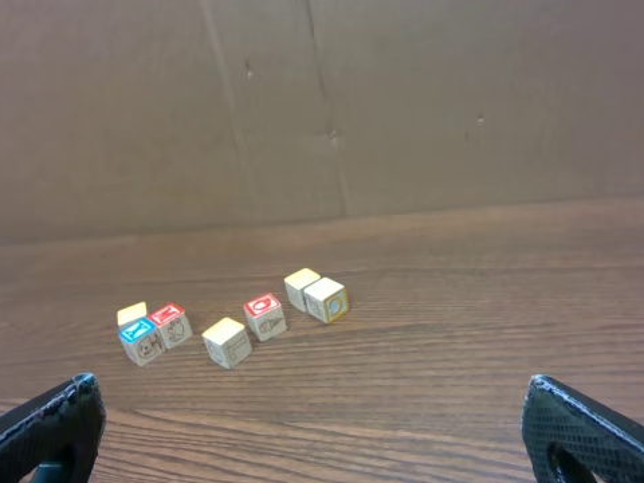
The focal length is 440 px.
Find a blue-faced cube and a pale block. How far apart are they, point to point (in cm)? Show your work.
Blue-faced cube: at (140, 334), depth ≈ 41.9 cm
Pale block: at (226, 337), depth ≈ 38.8 cm
Offset across the image ≈ 8.9 cm
Depth offset = 41.9 − 38.8 = 3.1 cm
Distance = √(offset across the image² + depth offset²) = √(8.9² + 3.1²) = 9.4 cm
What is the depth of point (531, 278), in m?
0.417
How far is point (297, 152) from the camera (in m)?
0.625
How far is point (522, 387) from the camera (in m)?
0.308
